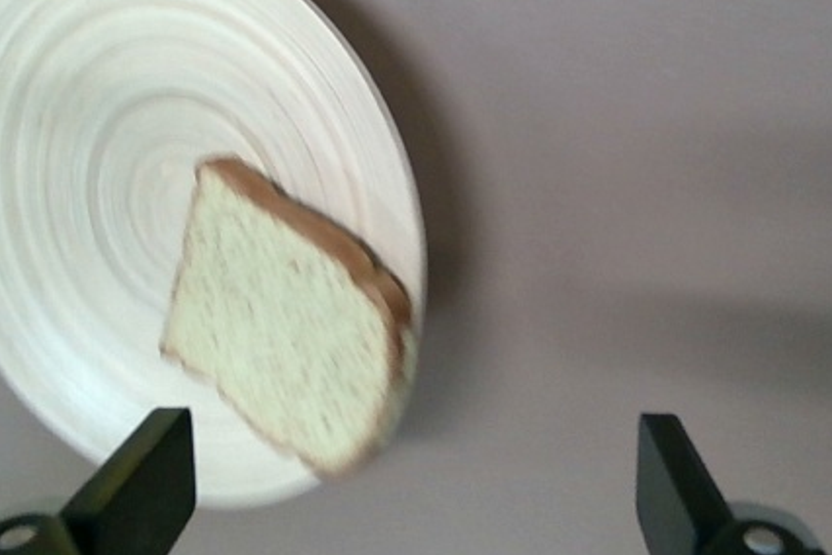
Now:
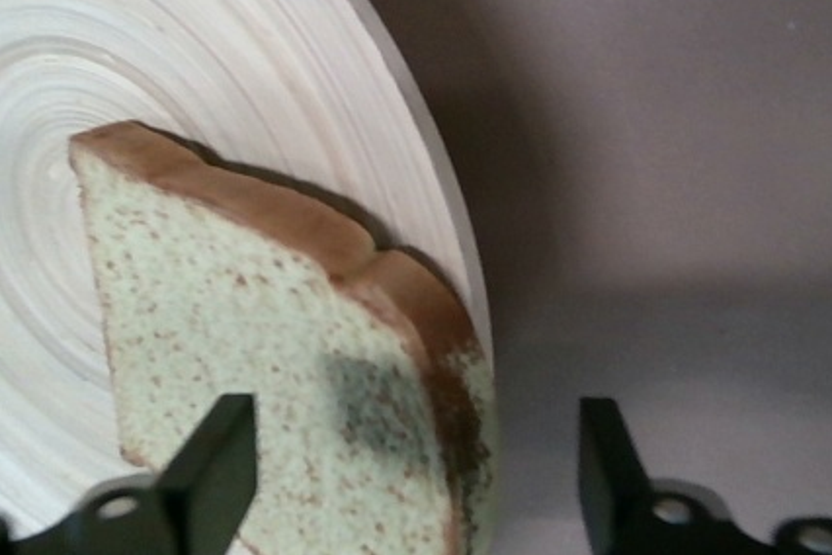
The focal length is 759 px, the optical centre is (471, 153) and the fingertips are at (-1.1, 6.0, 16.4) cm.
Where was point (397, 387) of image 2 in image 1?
[372, 340]
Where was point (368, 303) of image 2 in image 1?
[369, 296]
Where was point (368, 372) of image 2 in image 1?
[358, 329]
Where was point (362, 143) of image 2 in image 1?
[378, 213]
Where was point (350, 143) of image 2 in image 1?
[371, 211]
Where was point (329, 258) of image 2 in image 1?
[352, 267]
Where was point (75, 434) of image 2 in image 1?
[115, 331]
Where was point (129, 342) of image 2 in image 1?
[197, 283]
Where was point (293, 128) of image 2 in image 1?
[340, 193]
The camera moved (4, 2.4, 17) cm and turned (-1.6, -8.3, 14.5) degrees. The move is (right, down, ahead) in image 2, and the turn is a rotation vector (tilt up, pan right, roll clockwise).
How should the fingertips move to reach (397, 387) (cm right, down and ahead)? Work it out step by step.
Same point in image 1: (372, 340)
Lens distortion: small
Without the rotation = (372, 340) rotated by (1.6, 8.3, -14.5) degrees = (528, 322)
Disparity in x = 528 − 397 = 131 px
Pixels from centre = 528 − 471 = 57 px
Depth = (focal length × move right − pixels from centre × move ahead) ÷ disparity = (759 × 4 − 57 × 17) ÷ 131 = (3036 − 969) ÷ 131 = 2067 ÷ 131 = 15.8 cm
Right of the camera = (x − centre x) × depth ÷ focal length = (397 − 471) × 15.8 ÷ 759 = -1.5 cm
Down from the camera = (y − centre y) × depth ÷ focal length = (387 − 153) × 15.8 ÷ 759 = 4.9 cm
Offset = (right, down, depth) − fingertips = (-1.5, 4.9, 15.8) − (-1.1, 6.0, 16.4) = (-0.4, -1.1, -0.6) cm
Is that point where the fingertips would close? maybe
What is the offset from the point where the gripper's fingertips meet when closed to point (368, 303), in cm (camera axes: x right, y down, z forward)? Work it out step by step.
Same point in image 1: (369, 296)
Lens distortion: small
Without the rotation = (369, 296) rotated by (1.6, 8.3, -14.5) degrees = (515, 281)
Disparity in x = 515 − 368 = 147 px
Pixels from centre = 515 − 471 = 44 px
Depth = (focal length × move right − pixels from centre × move ahead) ÷ disparity = (759 × 4 − 44 × 17) ÷ 147 = (3036 − 748) ÷ 147 = 2288 ÷ 147 = 15.6 cm
Right of the camera = (x − centre x) × depth ÷ focal length = (368 − 471) × 15.6 ÷ 759 = -2.1 cm
Down from the camera = (y − centre y) × depth ÷ focal length = (303 − 153) × 15.6 ÷ 759 = 3.1 cm
Offset = (right, down, depth) − fingertips = (-2.1, 3.1, 15.6) − (-1.1, 6.0, 16.4) = (-1.0, -2.9, -0.8) cm
Is that point where the fingertips would close? no
